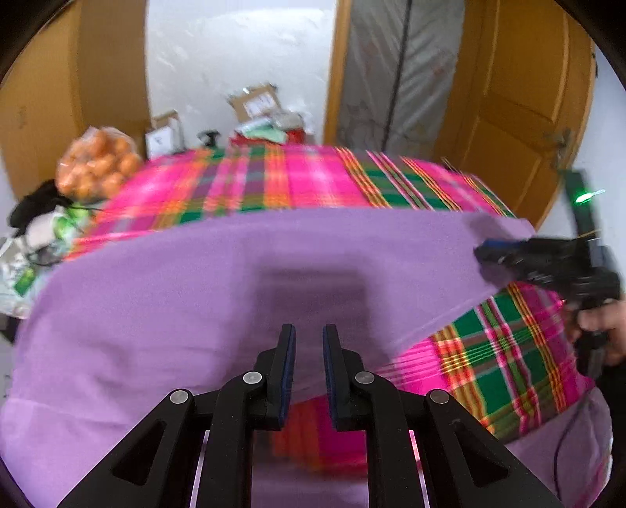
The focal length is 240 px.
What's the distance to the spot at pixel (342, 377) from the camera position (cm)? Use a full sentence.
The distance from the camera to the spot at pixel (342, 377) comes out to 8.0 centimetres.

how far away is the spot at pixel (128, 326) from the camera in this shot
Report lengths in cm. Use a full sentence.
The spot at pixel (128, 326) lies at roughly 14.9 centimetres from the camera.

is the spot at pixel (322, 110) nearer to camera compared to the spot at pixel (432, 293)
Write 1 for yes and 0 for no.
0

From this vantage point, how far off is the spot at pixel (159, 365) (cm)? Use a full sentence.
Along the camera's viewing axis, the spot at pixel (159, 365) is 13.6 centimetres out.

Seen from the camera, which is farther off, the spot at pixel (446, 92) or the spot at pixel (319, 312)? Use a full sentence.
Between the spot at pixel (319, 312) and the spot at pixel (446, 92), the one that lies farther from the camera is the spot at pixel (446, 92).

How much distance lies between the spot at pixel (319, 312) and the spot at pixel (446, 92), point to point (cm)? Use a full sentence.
The distance of the spot at pixel (319, 312) from the spot at pixel (446, 92) is about 176.3 centimetres.

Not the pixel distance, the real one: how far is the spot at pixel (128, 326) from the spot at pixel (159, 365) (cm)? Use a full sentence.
The distance of the spot at pixel (128, 326) from the spot at pixel (159, 365) is about 4.8 centimetres.

